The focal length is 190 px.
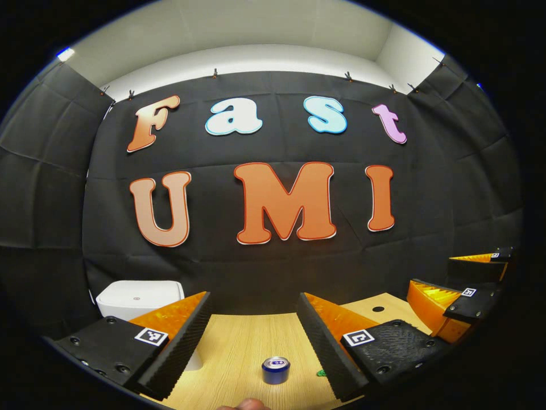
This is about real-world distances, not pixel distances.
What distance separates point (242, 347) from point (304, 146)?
88.5 centimetres

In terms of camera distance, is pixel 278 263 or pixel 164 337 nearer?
pixel 164 337

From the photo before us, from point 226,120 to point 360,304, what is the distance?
1.13 m

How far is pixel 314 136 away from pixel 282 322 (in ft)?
2.92

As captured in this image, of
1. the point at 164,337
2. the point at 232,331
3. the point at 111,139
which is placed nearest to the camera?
the point at 164,337

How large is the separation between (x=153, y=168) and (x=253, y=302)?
786 millimetres

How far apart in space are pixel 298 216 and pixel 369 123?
24.38 inches

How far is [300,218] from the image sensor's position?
674mm

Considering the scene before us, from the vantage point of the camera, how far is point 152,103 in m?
0.71

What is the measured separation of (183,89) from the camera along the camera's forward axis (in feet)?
2.42

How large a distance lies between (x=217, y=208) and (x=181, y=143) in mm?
380

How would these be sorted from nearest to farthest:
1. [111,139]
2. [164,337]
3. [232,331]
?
[164,337] < [232,331] < [111,139]

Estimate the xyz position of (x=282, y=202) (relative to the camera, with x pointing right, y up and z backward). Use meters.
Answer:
(0.036, 0.011, -0.661)

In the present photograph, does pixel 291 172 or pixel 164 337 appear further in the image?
pixel 291 172

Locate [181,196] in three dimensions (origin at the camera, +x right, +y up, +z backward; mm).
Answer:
(-348, 38, -635)

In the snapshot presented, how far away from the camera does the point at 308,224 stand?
66.7 centimetres

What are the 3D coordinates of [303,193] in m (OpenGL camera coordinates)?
(0.113, 0.049, -0.668)

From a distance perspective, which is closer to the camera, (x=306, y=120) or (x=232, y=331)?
(x=232, y=331)

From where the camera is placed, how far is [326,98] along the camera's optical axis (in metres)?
0.72

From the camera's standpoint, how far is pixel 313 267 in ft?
2.22

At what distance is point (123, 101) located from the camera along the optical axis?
2.314 ft

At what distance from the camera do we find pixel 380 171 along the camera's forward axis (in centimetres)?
68.2

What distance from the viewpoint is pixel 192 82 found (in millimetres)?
746
